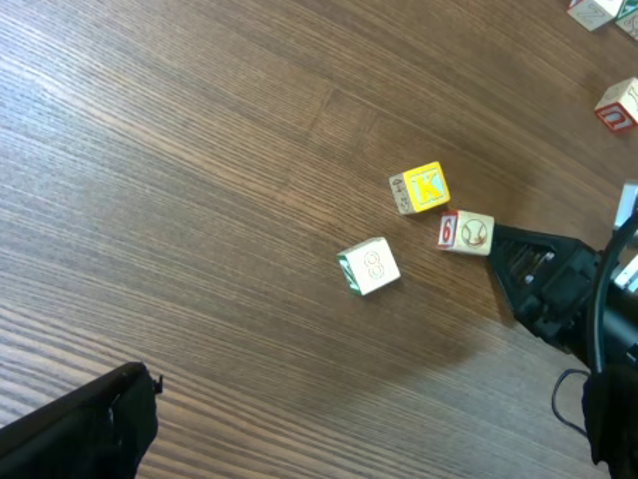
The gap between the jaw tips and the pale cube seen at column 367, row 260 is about 21.1 centimeters.
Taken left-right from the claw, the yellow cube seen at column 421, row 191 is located 3.0 centimeters right.
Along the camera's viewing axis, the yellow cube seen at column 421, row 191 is 32.1 centimeters out.
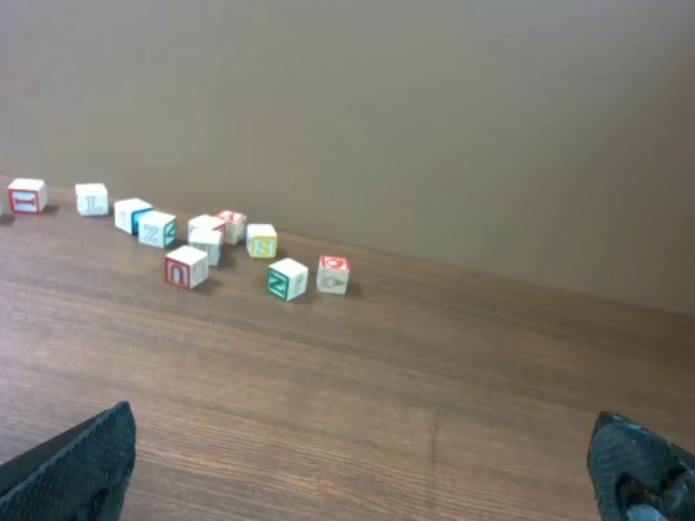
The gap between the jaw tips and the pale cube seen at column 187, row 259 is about 39.8 centimeters.
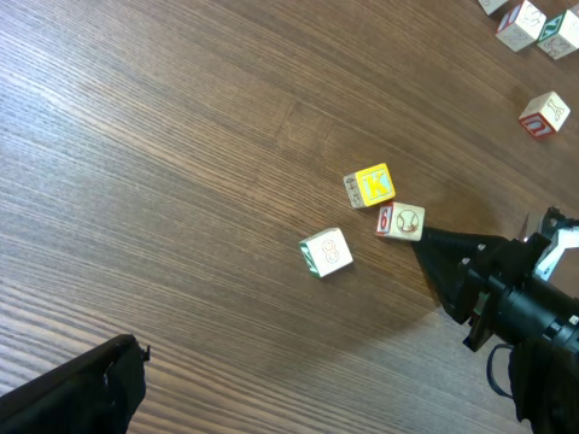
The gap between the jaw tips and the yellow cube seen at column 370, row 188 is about 23.4 centimeters.
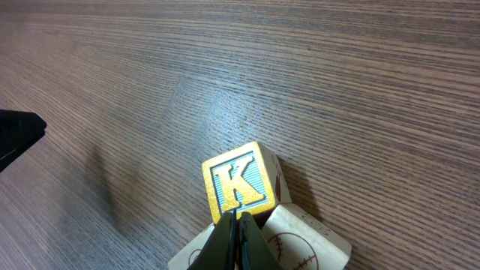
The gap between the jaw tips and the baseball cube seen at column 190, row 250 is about 2.8 centimeters.
